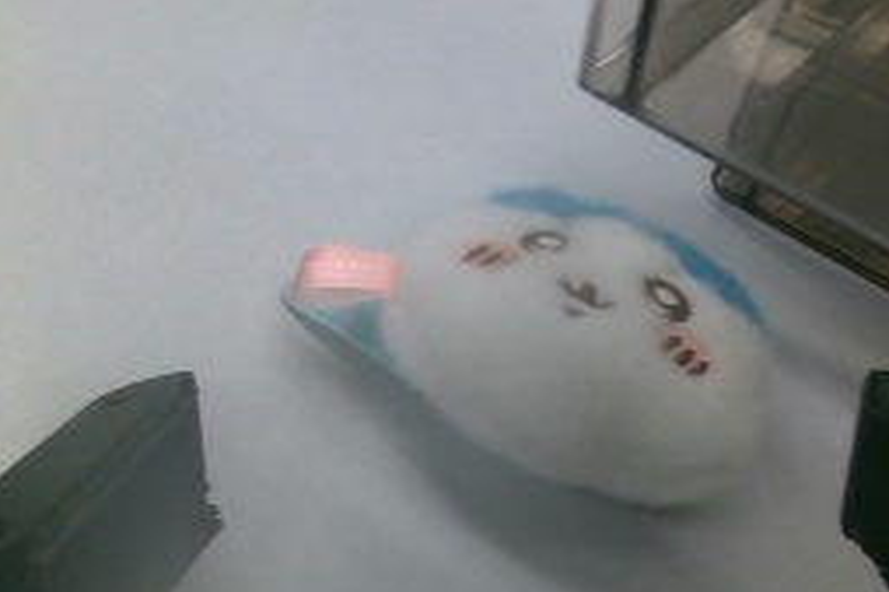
How far is the plush toy at (x=568, y=331) from me, looking through this camera? Tell me briefly.
Answer: I'd say 11.0 cm.
Can the hand, opened 10 cm, get around the plush toy at (x=568, y=331)? Answer yes or no.
Answer: yes
